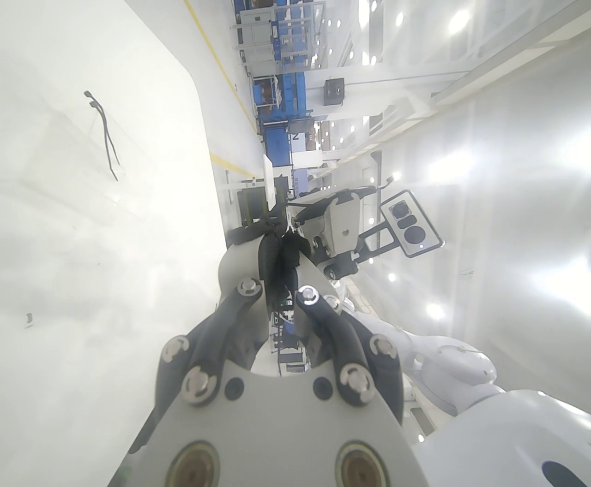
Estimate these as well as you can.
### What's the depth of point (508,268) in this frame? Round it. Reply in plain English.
The range from the camera to point (508,268) is 3.08 metres.

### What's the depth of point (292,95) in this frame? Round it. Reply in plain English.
The range from the camera to point (292,95) is 5.05 metres.

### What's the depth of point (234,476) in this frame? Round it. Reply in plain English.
The range from the camera to point (234,476) is 0.04 metres.

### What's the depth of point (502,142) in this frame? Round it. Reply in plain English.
The range from the camera to point (502,142) is 3.13 metres.

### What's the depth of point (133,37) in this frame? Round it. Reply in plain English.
The range from the camera to point (133,37) is 0.34 metres.

